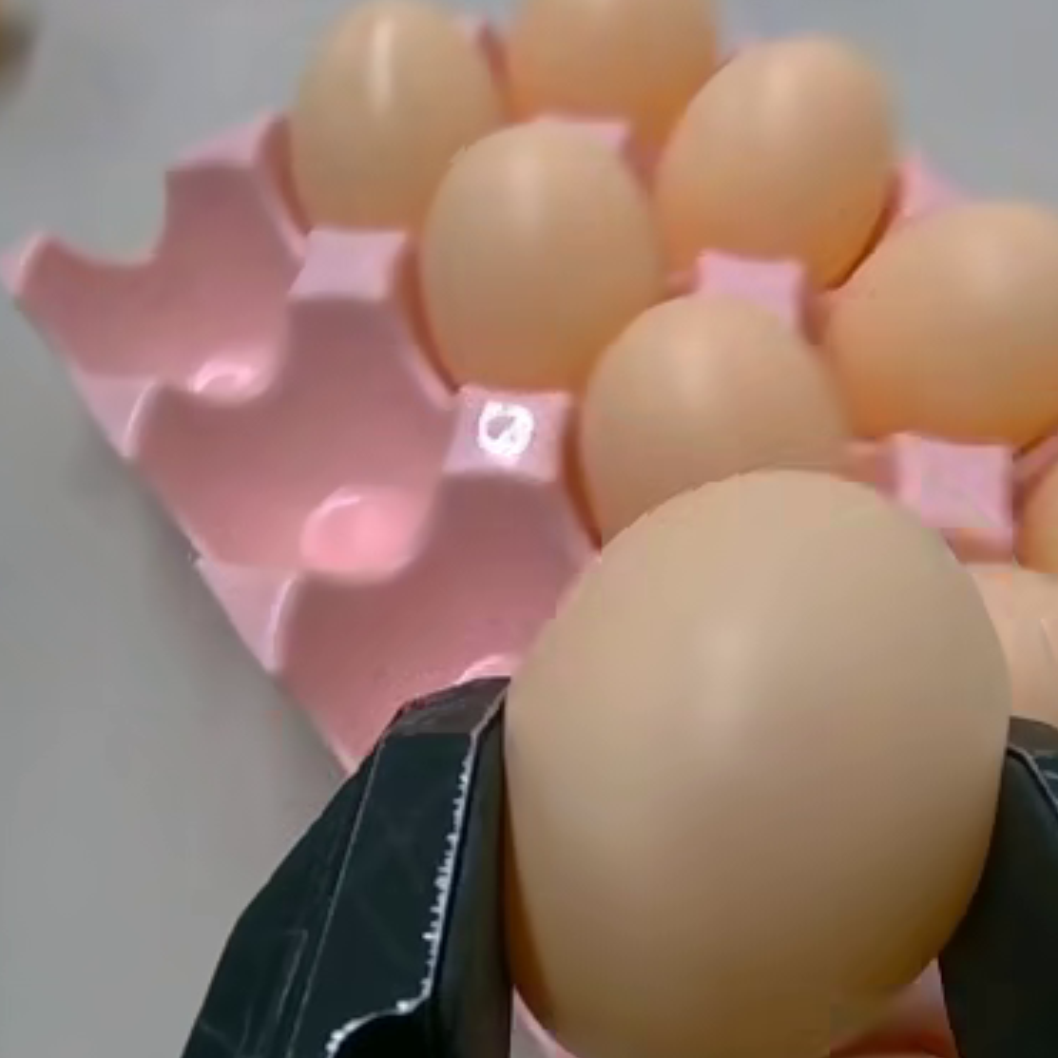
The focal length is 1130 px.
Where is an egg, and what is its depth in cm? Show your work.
Pixel: (759, 777)
Opposite edges: (509, 782), (999, 782)
Size in the image = 999 - 509 = 490 px
Real size: about 3.4 cm
Depth = focal length * real size / size in the image = 1130 * 3.4 / 490 = 7.8 cm
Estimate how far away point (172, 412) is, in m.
0.181
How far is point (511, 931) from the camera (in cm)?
7.9
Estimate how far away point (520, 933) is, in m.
0.078
